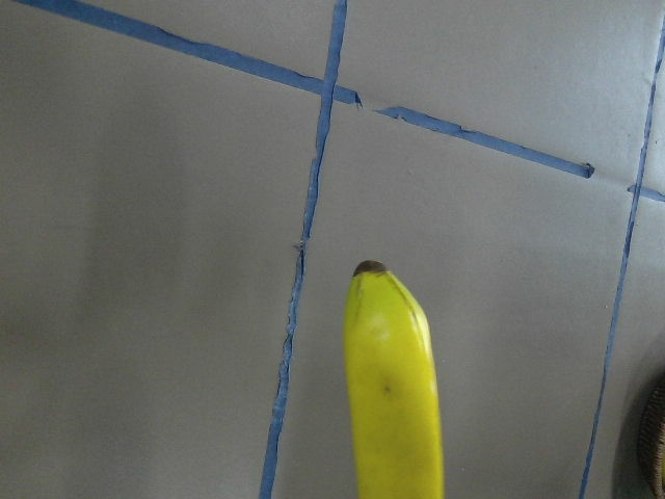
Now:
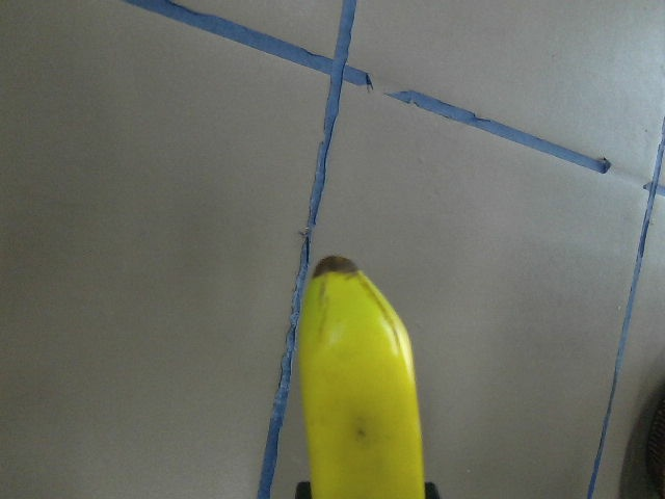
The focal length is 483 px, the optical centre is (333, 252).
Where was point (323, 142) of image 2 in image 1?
[315, 159]
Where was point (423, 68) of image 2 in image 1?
[410, 84]
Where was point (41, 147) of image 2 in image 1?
[48, 174]
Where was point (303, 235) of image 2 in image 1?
[298, 248]
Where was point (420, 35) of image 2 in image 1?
[406, 54]
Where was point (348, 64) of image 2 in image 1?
[338, 84]
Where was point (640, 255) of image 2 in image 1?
[626, 255]
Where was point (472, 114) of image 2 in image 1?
[458, 127]
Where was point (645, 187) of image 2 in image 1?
[629, 190]
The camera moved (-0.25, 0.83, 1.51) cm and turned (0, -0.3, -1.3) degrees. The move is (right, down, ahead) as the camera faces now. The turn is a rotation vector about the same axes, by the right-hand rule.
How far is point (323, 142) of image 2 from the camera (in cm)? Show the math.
In image 1: (315, 159)
Lens distortion: small
Without the rotation = (315, 159) rotated by (0, 0.3, 1.3) degrees = (320, 159)
Disparity in y = 159 − 142 = 17 px
Pixels from centre = 159 − 252 = -93 px
Depth = (focal length × move down − pixels from centre × move ahead) / disparity = (483 × 0.83 − (-93) × 1.51) / 17 = (400.89 − (-140.43)) / 17 = 541.32 / 17 = 31.8 cm
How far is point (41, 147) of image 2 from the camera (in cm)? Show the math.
In image 1: (48, 174)
Lens distortion: small
Without the rotation = (48, 174) rotated by (0, 0.3, 1.3) degrees = (53, 168)
Disparity in y = 168 − 147 = 21 px
Pixels from centre = 168 − 252 = -84 px
Depth = (focal length × move down − pixels from centre × move ahead) / disparity = (483 × 0.83 − (-84) × 1.51) / 21 = (400.89 − (-126.84)) / 21 = 527.73 / 21 = 25.1 cm
